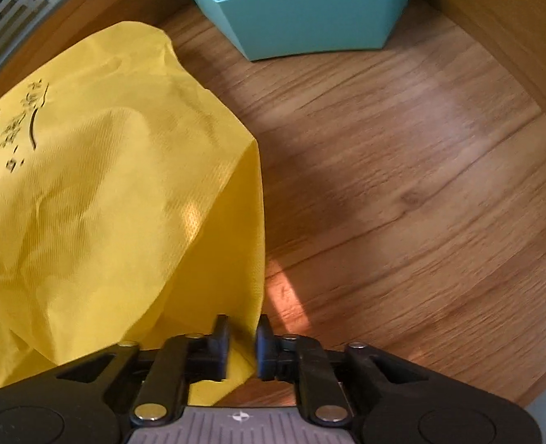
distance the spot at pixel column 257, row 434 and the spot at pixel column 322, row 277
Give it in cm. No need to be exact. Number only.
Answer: 19
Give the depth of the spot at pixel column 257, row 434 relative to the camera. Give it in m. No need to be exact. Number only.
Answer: 0.05
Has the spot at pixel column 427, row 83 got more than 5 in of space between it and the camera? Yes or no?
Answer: Yes.
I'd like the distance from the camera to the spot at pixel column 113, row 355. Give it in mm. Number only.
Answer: 74
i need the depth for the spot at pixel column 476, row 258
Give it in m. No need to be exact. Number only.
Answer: 0.21
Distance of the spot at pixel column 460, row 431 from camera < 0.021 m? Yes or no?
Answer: No.
